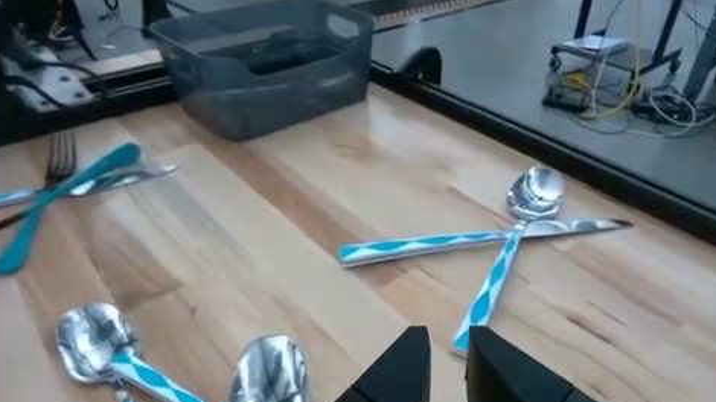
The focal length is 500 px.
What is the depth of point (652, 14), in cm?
300.4
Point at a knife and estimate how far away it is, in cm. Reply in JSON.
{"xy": [370, 252], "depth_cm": 33.8}
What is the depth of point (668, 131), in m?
2.398
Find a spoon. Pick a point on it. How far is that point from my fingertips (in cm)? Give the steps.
Where the fingertips would meet: at (452, 345), depth ≈ 10.9 cm
Spoon: at (268, 399), depth ≈ 24.3 cm
Ahead = object depth − fingertip depth = 24.3 − 10.9 = 13.4 cm
Right of the fingertips ≈ -7.7 cm
Down from the fingertips ≈ 5.0 cm
Distance = √(ahead² + right² + down²) = √(13.4² + (-7.7)² + 5.0²) = 16.2 cm
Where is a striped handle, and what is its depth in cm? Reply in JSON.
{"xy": [482, 306], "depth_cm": 29.9}
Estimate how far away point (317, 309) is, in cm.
31.0
